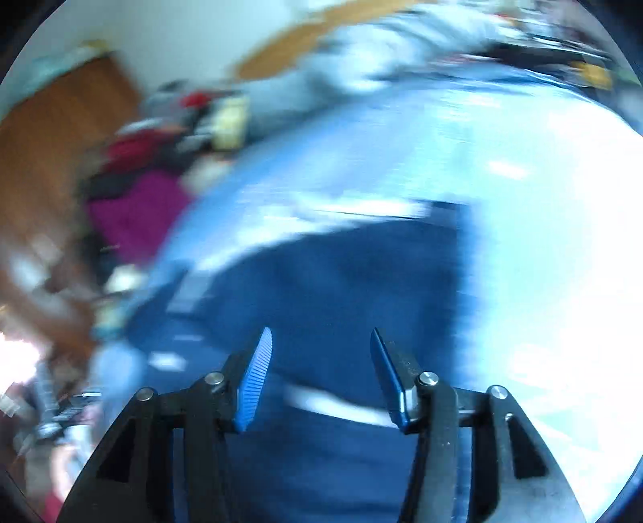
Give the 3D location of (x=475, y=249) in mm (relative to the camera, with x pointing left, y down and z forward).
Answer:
(-155, -18, 204)

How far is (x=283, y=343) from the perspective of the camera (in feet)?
0.804

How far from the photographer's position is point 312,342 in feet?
0.754

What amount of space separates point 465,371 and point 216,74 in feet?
6.502

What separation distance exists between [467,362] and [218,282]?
1.213ft

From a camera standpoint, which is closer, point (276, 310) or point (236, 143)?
point (276, 310)

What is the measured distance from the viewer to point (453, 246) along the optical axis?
8.62 inches

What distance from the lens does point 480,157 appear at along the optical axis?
0.908 feet

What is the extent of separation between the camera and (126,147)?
2.871ft

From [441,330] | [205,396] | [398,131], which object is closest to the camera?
[205,396]

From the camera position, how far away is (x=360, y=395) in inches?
6.87

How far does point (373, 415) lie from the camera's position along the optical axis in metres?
0.158

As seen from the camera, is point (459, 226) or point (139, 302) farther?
point (139, 302)

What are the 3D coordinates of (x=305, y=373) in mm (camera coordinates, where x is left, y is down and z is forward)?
(12, 98, 211)

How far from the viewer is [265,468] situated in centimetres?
16.1

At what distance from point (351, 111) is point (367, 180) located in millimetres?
454

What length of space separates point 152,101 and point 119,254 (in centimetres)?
139.1

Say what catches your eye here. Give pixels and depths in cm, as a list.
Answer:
- shirt (342, 281): 26.0 cm
